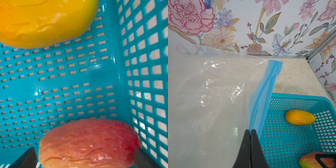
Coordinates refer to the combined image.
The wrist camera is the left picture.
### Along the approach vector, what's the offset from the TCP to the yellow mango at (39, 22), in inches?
1.9 in

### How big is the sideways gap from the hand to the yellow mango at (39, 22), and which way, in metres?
Left: 0.043 m

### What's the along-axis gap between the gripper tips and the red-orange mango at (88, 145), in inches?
0.5 in

